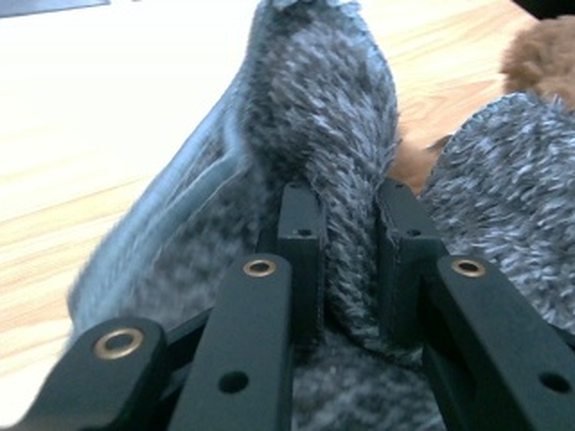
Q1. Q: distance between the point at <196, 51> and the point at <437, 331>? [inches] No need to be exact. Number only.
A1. 13

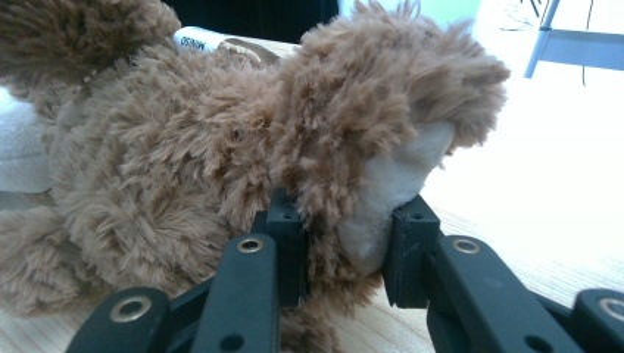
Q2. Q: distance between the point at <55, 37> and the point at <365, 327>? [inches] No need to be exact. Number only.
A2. 7

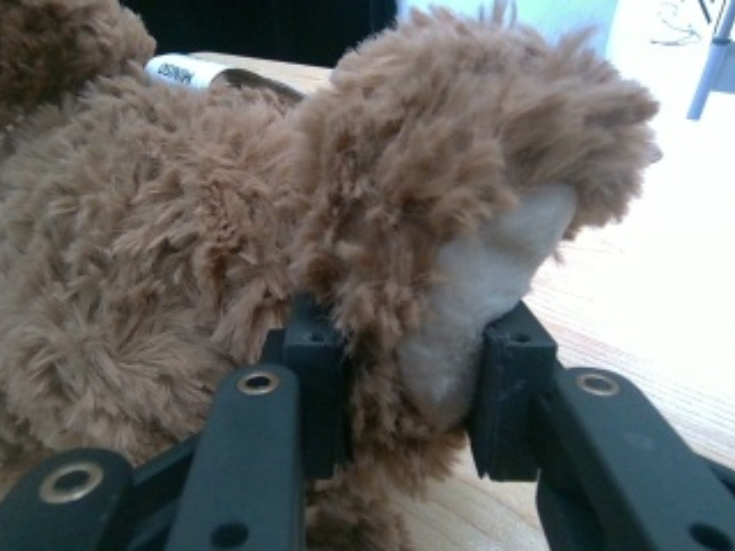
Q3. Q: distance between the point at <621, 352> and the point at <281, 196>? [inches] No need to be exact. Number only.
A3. 7

